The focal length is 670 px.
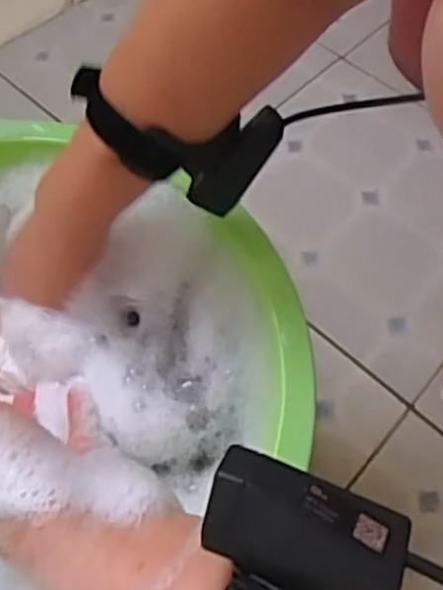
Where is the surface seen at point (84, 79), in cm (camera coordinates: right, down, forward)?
(-7.6, -11.9, 36.0)

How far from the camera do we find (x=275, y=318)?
423 mm

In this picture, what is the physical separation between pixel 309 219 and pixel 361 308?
102 millimetres

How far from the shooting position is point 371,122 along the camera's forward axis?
71.6 cm

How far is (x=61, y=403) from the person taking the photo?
43.2cm

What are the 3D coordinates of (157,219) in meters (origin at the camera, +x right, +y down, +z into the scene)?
(-0.043, -0.053, 0.451)

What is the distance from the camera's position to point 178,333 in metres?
0.438

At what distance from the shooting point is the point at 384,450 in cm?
55.0

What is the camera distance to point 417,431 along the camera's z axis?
0.558m

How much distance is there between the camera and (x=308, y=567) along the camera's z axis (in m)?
0.244

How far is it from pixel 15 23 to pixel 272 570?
2.590 feet

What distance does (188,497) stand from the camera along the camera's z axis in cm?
39.6

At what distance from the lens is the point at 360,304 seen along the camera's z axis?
61.1 cm

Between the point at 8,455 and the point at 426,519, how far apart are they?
1.121 ft

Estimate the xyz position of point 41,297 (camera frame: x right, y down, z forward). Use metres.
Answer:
(-0.115, -0.001, 0.444)

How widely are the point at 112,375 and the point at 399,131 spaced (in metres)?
0.444
